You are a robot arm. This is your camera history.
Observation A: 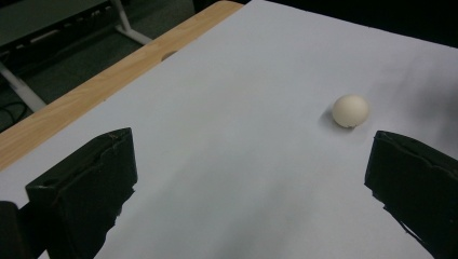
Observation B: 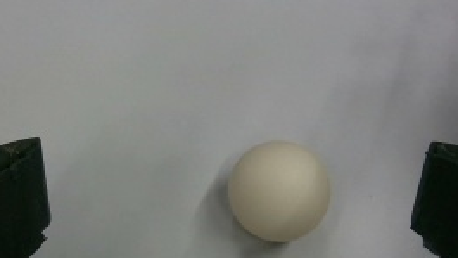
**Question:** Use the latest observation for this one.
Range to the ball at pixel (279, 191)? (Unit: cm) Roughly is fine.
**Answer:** approx. 13cm

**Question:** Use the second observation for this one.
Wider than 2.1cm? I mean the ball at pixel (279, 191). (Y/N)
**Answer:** Y

